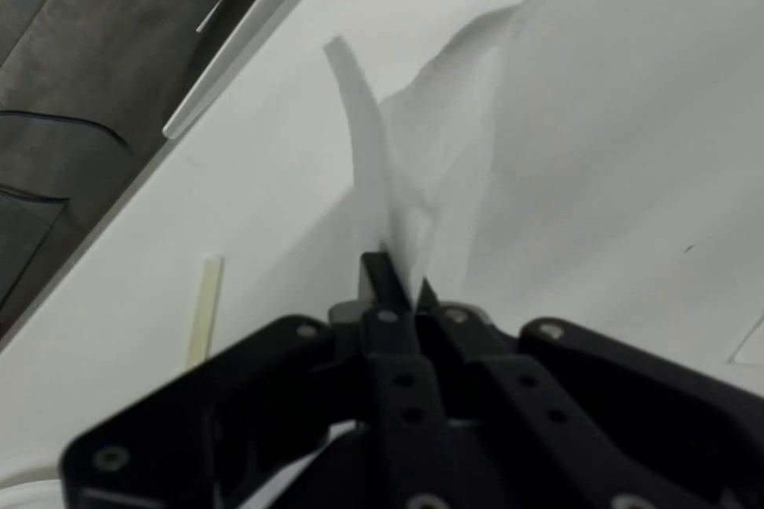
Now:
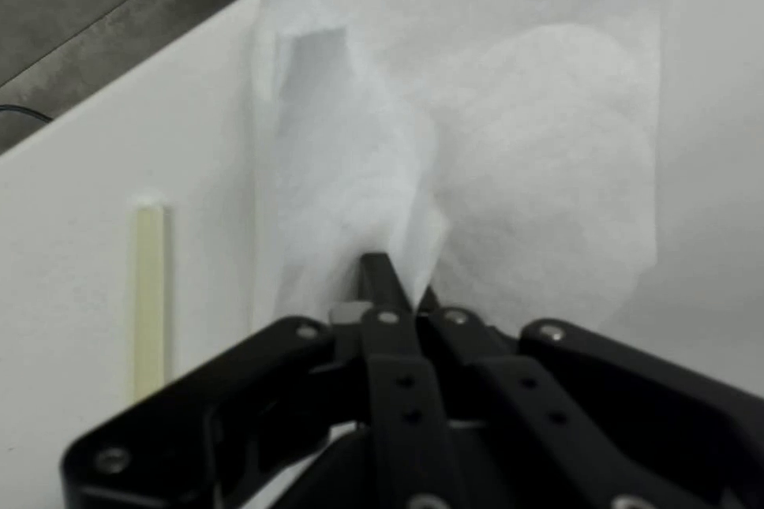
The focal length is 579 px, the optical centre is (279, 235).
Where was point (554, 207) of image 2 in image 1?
[331, 228]
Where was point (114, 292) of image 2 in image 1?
[138, 324]
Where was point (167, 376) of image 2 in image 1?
[178, 353]
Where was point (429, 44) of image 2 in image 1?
[242, 177]
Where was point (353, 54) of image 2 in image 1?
[207, 194]
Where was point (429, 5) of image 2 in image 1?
[235, 162]
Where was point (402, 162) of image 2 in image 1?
[249, 232]
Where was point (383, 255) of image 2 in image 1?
moved
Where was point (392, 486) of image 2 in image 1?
on the gripper
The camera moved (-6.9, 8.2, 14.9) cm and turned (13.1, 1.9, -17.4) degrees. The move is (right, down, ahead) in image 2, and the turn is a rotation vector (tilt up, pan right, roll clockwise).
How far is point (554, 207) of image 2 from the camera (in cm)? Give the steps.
Match in image 1: (331, 228)
Lens distortion: small
With the camera's turn undone = (331, 228) rotated by (-13.1, -1.9, 17.4) degrees = (292, 374)
Parallax in x = 292 - 554 = -262 px
Pixels from centre = 292 - 279 = 13 px
Depth = (focal length · move right - pixels from centre · move ahead) / parallax = (579 · (-6.9) - 13 · 14.9) / (-262) = (-3995.1 - 193.7) / (-262) = -4188.8 / (-262) = 16.0 cm
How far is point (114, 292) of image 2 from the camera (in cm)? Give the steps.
Match in image 1: (138, 324)
Lens distortion: small
With the camera's turn undone = (138, 324) rotated by (-13.1, -1.9, 17.4) degrees = (67, 412)
Parallax in y = 412 - 292 = 120 px
Pixels from centre = 412 - 235 = 177 px
Depth = (focal length · move down - pixels from centre · move ahead) / parallax = (579 · 8.2 - 177 · 14.9) / 120 = (4747.8 - 2637.3) / 120 = 2110.5 / 120 = 17.6 cm
